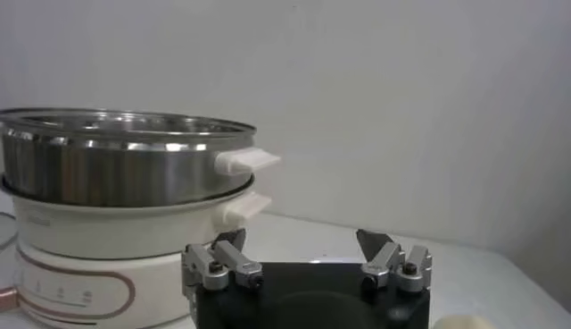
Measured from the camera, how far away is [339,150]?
64.5cm

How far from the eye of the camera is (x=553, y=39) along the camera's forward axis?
0.528 m

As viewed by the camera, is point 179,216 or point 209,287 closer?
point 209,287

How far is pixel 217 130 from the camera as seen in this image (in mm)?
470

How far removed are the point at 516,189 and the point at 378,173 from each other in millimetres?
271

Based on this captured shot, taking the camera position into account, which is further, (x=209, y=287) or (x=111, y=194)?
(x=111, y=194)

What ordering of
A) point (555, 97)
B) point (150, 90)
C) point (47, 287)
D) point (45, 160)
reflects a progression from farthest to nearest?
point (150, 90)
point (555, 97)
point (47, 287)
point (45, 160)

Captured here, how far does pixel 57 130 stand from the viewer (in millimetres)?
246

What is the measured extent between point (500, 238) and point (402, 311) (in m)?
0.628

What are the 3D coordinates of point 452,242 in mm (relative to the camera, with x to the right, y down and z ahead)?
(360, 168, 637)

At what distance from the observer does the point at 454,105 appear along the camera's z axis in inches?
22.92

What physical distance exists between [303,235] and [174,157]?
0.396 metres

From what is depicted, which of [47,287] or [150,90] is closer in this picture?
[47,287]

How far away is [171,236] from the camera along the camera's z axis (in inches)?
12.00

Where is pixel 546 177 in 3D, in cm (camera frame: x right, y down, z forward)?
(50.9, 2.3, 57.1)

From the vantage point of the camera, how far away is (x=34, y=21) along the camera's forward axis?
763mm

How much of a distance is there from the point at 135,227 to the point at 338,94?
0.475 metres

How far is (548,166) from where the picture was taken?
56.7cm

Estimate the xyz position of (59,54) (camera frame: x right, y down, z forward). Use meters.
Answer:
(-0.605, -0.291, 0.763)

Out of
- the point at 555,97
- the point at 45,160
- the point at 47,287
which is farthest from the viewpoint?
the point at 555,97

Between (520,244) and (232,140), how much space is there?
0.642 m

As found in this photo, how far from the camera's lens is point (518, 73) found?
0.548 m

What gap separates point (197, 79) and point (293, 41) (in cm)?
24.3
